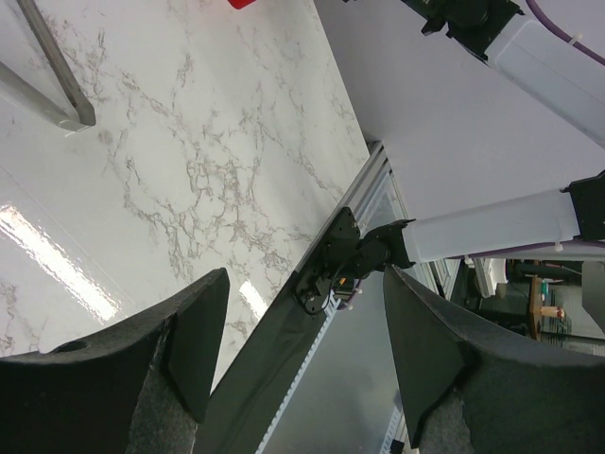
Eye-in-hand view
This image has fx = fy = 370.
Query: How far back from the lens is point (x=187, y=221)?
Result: 40.0cm
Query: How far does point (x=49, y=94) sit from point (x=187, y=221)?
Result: 16.5cm
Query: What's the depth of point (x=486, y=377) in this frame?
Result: 6.2cm
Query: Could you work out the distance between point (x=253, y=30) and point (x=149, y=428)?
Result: 51.1cm
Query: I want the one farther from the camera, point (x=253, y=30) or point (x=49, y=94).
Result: point (x=253, y=30)
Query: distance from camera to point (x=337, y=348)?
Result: 63.0cm
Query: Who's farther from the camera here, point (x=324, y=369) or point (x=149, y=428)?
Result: point (x=324, y=369)
